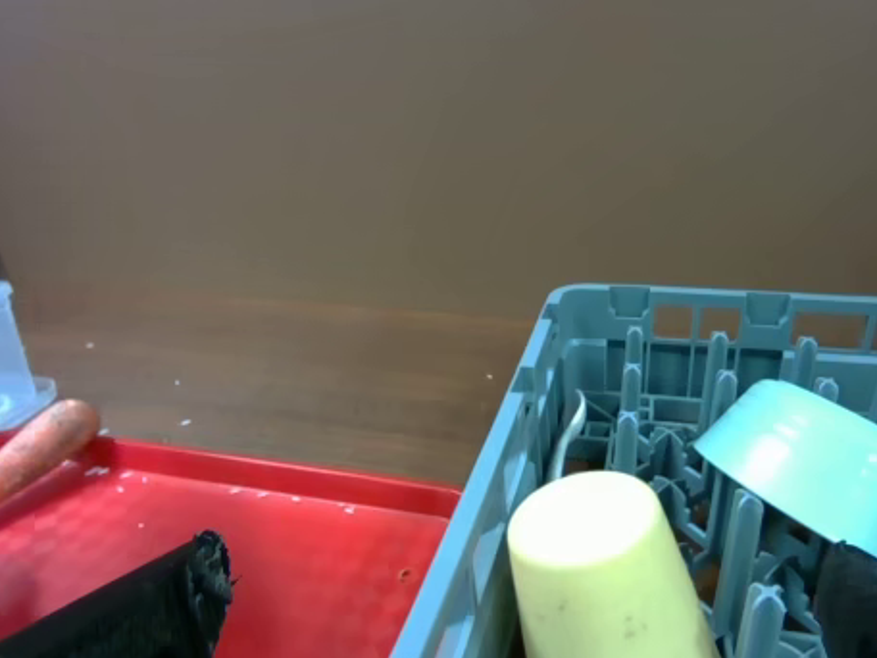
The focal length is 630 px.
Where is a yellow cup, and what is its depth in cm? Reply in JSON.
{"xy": [610, 612], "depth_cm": 20.5}
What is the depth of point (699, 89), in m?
0.536
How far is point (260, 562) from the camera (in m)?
0.349
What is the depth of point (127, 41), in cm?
64.9
